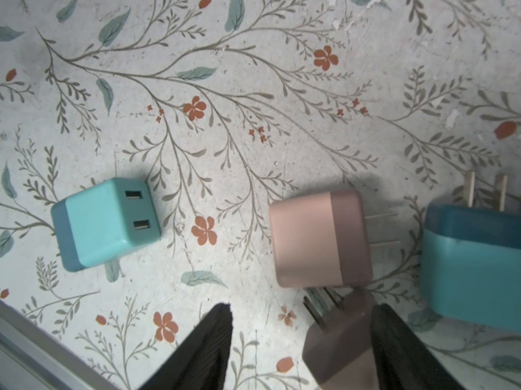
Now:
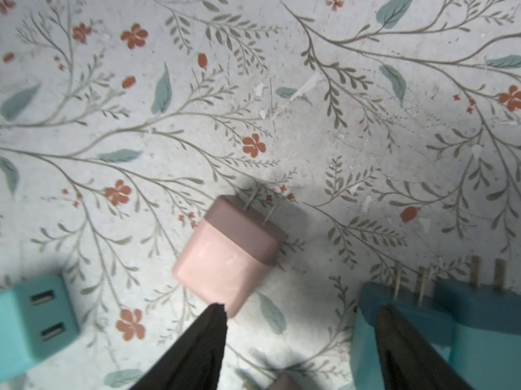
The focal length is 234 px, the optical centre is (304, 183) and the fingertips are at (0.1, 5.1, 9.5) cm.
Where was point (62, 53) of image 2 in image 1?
out of view
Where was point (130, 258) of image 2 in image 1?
[205, 169]
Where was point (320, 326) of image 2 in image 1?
[391, 247]
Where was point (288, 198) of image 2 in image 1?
[361, 112]
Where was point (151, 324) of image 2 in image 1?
[222, 231]
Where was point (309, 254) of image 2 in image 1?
[382, 172]
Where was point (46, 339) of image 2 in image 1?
[137, 229]
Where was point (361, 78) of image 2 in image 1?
out of view
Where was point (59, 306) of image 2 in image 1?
[145, 206]
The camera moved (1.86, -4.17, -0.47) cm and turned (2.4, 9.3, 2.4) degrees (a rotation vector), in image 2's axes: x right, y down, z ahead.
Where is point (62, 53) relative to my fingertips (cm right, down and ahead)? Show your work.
Match in image 1: out of view, so can't triangulate
Depth: about 15.3 cm
Right of the camera: about -15.9 cm
Down from the camera: about -7.9 cm
Offset = (right, down, depth) - fingertips = (-15.9, -7.9, 15.3) - (0.1, 5.1, 9.5) = (-16.0, -13.0, 5.8) cm
Would closing now pinch that exact spot? no
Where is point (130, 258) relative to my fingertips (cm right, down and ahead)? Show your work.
Match in image 1: (205, 169)
Lens distortion: small, but non-square pixels can throw off triangulation
Depth: about 14.2 cm
Right of the camera: about -10.6 cm
Down from the camera: about 4.3 cm
Offset = (right, down, depth) - fingertips = (-10.6, 4.3, 14.2) - (0.1, 5.1, 9.5) = (-10.7, -0.8, 4.7) cm
Would closing now pinch that exact spot? no
